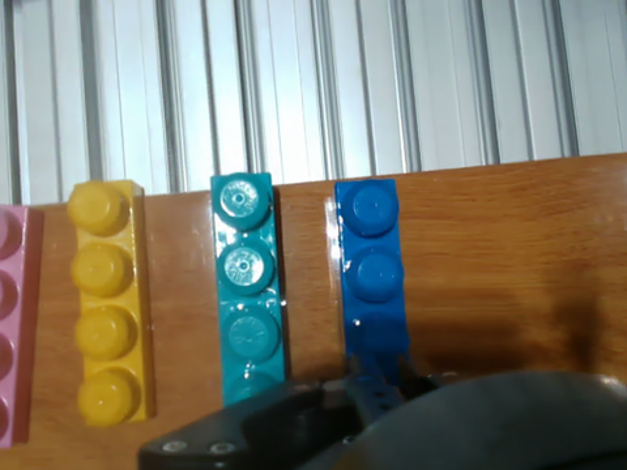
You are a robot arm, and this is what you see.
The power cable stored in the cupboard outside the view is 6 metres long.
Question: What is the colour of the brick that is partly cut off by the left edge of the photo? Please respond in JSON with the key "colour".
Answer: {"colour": "pink"}

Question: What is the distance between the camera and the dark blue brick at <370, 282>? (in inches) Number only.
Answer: 11.0

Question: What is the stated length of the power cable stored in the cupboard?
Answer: 6 metres

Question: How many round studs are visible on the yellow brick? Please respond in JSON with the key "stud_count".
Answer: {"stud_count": 4}

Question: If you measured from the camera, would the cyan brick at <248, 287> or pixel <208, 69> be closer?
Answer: cyan brick at <248, 287>

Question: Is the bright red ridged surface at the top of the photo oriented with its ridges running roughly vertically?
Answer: The ridged surface does have roughly vertical ridges, but it is silvery grey rather than bright red.

